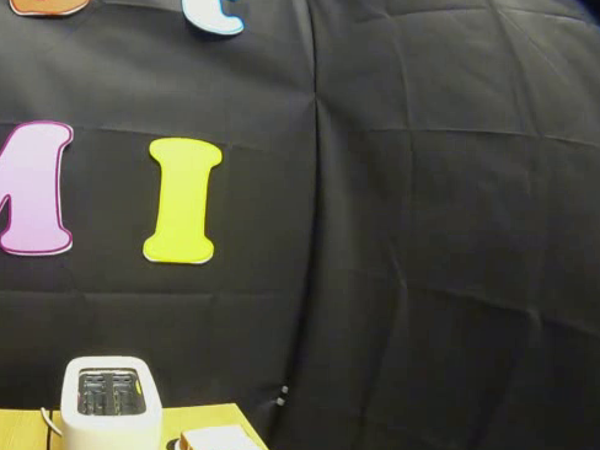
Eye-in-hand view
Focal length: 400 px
- depth order point <289, 185> vs point <186, 225> - farther: point <289, 185>
- camera depth of point <430, 224> (m): 0.86
- point <27, 14> distance from viewpoint (m): 0.64
- sensor-to-point <355, 349> distance (m): 0.91
- depth of point <440, 316> (m): 0.80
- depth to point <416, 293> (m): 0.85
- estimated 3D distance, point <27, 14> to point <186, 225> (m): 0.69
